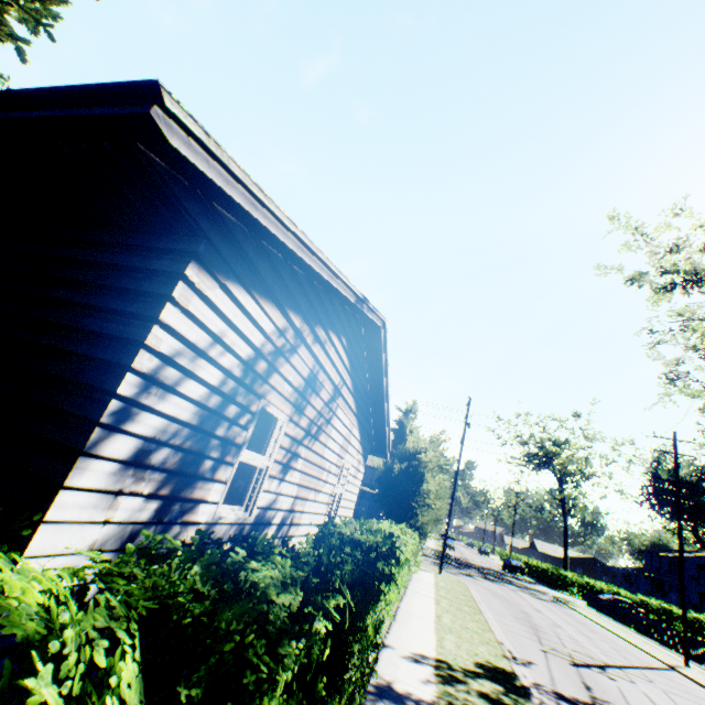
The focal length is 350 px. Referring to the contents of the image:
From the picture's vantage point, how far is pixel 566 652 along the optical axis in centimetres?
1273

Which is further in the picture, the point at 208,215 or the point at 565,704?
the point at 565,704

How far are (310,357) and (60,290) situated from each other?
3.50 metres

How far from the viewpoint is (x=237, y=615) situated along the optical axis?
1988 millimetres

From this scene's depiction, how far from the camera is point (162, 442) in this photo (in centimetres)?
332

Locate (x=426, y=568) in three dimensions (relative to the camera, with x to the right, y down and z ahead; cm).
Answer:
(478, 1392, 2267)

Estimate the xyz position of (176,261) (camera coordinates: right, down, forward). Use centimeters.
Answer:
(-165, -85, 331)

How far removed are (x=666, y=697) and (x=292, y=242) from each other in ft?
57.4

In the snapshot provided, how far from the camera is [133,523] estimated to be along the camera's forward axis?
3172 millimetres

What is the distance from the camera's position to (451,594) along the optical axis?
16359 millimetres

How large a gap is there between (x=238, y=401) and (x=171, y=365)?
124 cm

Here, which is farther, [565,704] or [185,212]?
[565,704]

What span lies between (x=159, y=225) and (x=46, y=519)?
260 cm

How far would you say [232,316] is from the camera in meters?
3.97

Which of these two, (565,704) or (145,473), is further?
(565,704)

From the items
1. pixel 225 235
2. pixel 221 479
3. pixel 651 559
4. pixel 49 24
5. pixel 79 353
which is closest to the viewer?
pixel 79 353

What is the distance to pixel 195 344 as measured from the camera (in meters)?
3.50

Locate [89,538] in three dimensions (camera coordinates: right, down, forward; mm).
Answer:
(-2076, 1467, 2785)

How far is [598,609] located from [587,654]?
2444cm

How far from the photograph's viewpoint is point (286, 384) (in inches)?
217

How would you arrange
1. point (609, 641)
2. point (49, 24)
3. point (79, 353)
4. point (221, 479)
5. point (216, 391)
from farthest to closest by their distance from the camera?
point (609, 641), point (49, 24), point (221, 479), point (216, 391), point (79, 353)

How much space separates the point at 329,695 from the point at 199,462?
286cm

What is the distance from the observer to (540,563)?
48.3 metres
